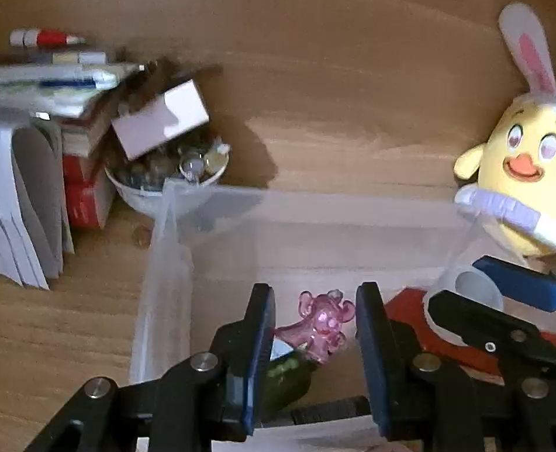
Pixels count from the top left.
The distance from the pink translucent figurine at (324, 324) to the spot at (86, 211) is 21.8 centimetres.
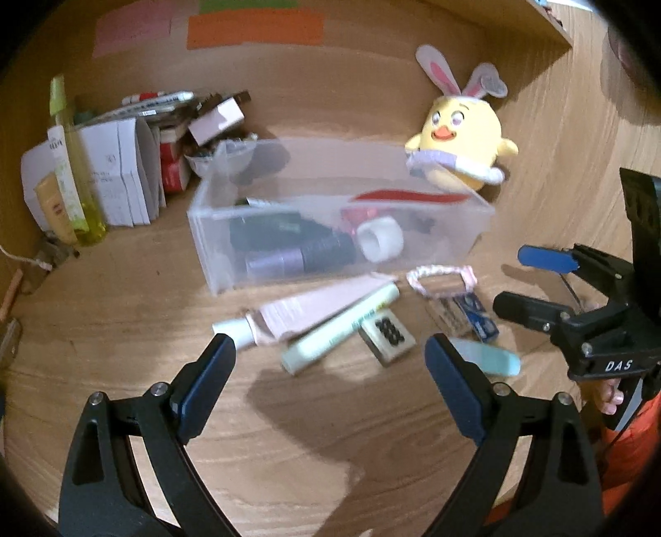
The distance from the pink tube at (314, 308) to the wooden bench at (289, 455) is 10.1 centimetres.
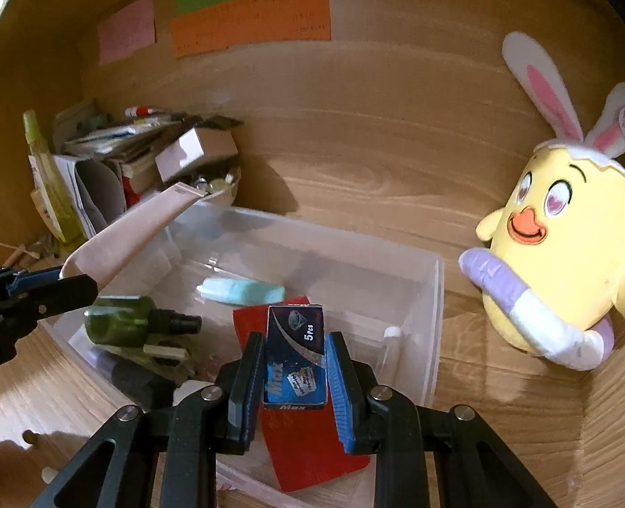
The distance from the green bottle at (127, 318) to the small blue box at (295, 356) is 13.4 centimetres.
